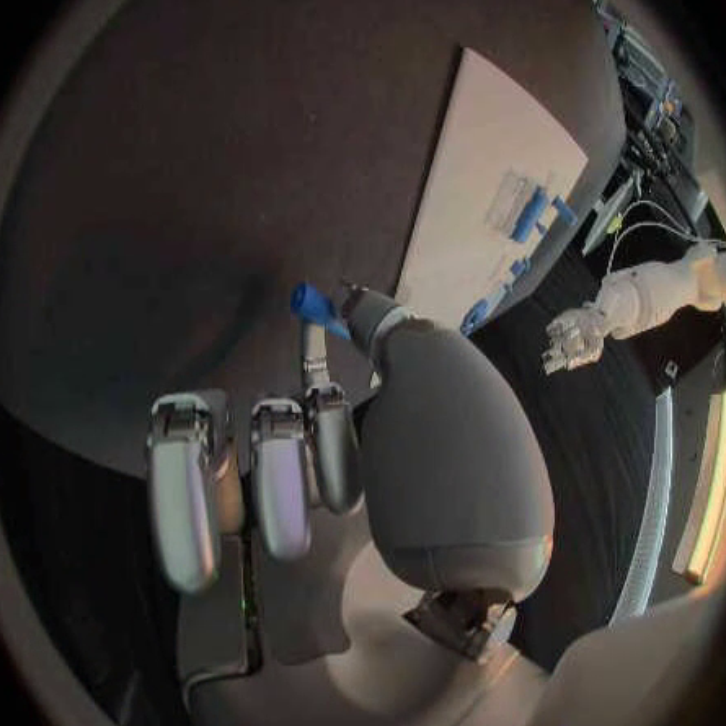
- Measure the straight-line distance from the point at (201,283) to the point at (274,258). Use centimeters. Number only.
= 5.0
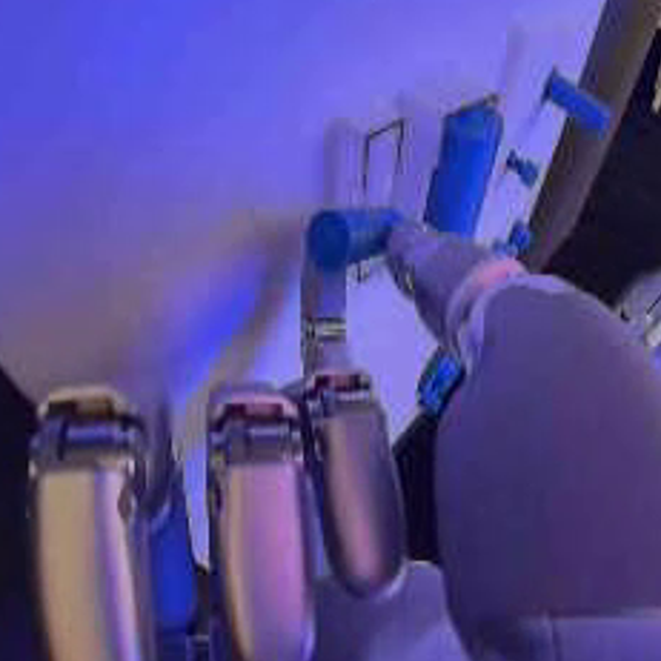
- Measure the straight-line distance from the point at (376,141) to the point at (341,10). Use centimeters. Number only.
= 3.7
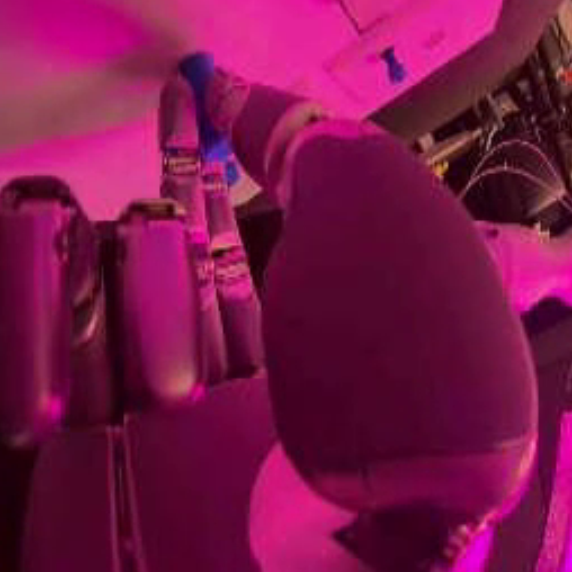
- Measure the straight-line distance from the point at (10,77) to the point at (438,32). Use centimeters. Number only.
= 29.1
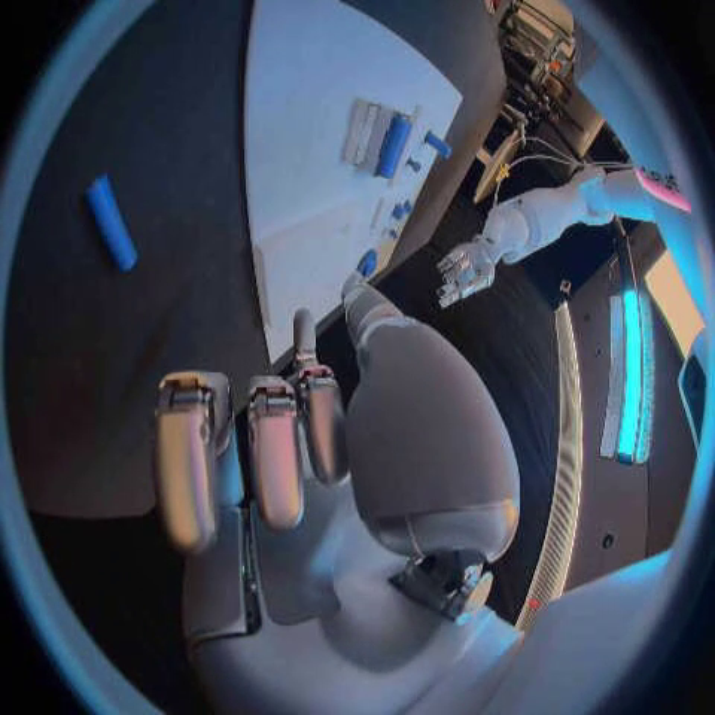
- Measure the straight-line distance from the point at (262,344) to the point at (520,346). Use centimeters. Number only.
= 186.2
